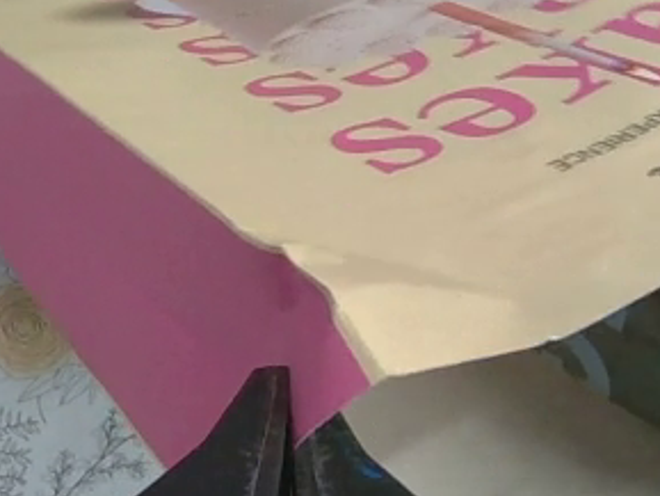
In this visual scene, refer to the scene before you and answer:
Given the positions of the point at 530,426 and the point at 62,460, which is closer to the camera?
the point at 530,426

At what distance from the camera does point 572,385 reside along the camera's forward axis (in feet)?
0.859

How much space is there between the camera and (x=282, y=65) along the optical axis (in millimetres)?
201

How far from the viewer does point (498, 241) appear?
0.438 ft

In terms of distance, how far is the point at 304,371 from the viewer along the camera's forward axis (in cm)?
13.1

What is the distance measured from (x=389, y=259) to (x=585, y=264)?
27 mm

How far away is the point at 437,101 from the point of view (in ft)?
0.574

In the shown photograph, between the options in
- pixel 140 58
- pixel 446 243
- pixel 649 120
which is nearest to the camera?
pixel 446 243

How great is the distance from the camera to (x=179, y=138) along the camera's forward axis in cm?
17.3

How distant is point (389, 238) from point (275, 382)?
0.089 feet

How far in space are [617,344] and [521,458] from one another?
41 millimetres

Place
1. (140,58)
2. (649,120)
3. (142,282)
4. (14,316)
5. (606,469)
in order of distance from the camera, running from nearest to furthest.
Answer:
(649,120) < (142,282) < (140,58) < (606,469) < (14,316)

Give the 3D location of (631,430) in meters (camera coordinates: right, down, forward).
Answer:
(0.083, 0.050, 0.247)

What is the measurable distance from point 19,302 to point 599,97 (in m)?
0.264

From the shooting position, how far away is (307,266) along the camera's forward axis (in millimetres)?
126

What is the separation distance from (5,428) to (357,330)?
0.945 ft

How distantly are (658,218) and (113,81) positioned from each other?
0.408 feet

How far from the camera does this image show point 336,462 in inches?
3.98

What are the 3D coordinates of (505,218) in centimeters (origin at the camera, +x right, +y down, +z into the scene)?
(2.7, -0.4, 13.8)

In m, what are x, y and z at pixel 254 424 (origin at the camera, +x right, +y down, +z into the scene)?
(-0.010, 0.023, 0.114)

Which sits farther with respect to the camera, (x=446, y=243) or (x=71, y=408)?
(x=71, y=408)

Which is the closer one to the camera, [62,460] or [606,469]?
[606,469]

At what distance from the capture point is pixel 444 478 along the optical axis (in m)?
0.233
